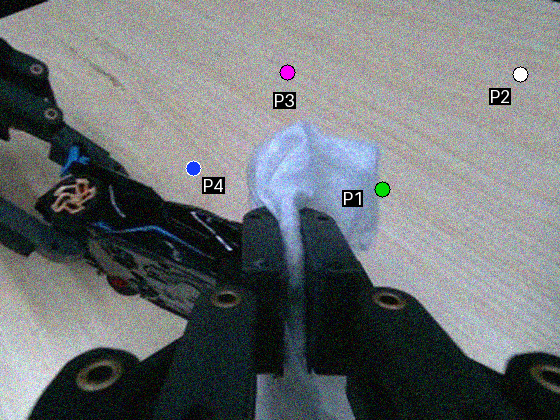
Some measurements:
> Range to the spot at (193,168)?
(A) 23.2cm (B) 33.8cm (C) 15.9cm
(A) 23.2cm
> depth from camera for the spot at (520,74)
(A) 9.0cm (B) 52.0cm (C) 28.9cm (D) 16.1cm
(C) 28.9cm
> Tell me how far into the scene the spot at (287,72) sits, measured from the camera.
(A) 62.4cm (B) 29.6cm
(B) 29.6cm
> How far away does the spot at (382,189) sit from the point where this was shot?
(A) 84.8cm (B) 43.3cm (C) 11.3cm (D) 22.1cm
(D) 22.1cm
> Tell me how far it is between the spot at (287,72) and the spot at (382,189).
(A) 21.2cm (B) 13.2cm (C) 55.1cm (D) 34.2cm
(B) 13.2cm
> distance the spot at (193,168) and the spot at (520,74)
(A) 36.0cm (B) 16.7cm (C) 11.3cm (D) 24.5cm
(D) 24.5cm
